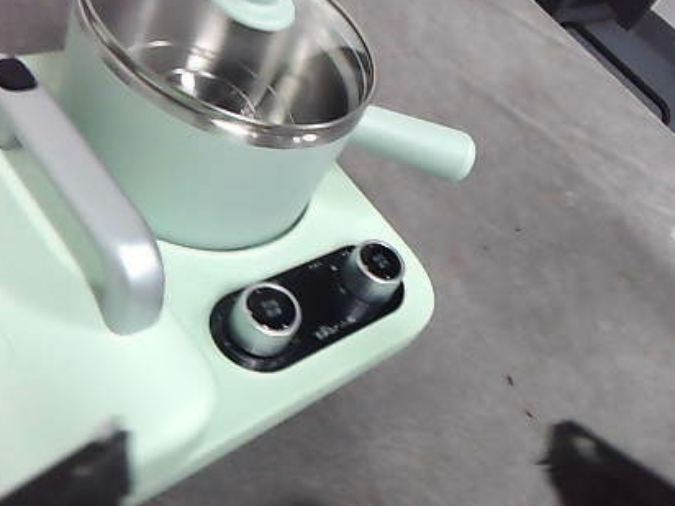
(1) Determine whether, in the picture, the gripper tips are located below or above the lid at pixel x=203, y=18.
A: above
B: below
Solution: B: below
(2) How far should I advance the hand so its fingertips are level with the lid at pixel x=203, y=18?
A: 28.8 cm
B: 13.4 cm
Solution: A: 28.8 cm
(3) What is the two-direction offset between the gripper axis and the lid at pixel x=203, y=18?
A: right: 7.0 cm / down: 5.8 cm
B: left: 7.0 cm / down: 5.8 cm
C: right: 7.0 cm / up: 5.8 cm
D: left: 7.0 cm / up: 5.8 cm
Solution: D: left: 7.0 cm / up: 5.8 cm
